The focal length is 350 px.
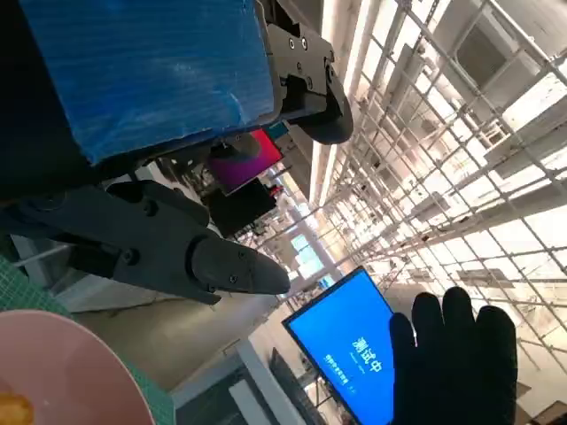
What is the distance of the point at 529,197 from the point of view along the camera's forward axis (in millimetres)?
3272

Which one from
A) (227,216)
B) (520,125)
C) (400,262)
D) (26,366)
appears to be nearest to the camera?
(26,366)

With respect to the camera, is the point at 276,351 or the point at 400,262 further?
the point at 400,262

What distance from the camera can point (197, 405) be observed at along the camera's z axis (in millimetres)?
1065

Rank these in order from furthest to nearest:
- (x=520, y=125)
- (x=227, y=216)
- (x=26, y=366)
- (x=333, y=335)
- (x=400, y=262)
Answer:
(x=400, y=262) → (x=520, y=125) → (x=227, y=216) → (x=333, y=335) → (x=26, y=366)

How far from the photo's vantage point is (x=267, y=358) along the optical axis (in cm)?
109.2

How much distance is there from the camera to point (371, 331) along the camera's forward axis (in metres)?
1.152

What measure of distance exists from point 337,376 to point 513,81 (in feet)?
9.312

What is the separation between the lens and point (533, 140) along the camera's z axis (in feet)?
9.549

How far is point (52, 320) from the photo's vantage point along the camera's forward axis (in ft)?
0.860

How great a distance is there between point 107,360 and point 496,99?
3.570 metres

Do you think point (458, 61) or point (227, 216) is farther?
point (458, 61)

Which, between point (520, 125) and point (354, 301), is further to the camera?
point (520, 125)

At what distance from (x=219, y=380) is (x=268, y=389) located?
17.1 centimetres

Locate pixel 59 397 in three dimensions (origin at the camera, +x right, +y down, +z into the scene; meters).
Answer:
(-0.190, 0.157, 0.294)

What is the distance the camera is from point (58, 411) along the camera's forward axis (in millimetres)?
295

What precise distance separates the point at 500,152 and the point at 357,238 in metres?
2.969

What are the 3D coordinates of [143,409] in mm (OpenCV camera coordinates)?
(-125, 175, 310)

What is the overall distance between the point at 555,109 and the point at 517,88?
33.0cm

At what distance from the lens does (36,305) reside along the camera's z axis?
1.319 feet

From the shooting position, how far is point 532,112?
9.144ft

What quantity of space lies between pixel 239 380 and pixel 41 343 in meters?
0.888

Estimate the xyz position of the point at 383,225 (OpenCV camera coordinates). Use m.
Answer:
(1.757, 0.185, 6.065)
